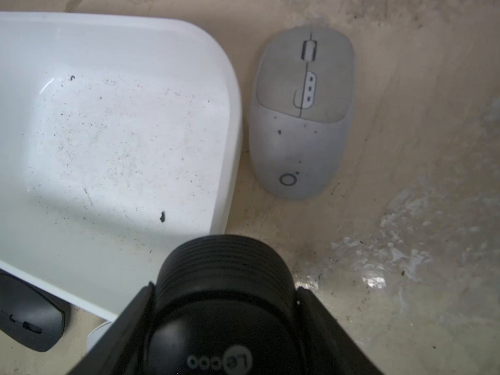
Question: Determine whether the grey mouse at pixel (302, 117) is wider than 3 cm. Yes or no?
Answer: Yes

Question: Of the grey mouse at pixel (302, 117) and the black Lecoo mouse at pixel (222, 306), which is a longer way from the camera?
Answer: grey mouse

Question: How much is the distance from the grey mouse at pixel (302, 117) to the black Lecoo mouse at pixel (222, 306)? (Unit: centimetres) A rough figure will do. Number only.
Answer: 10

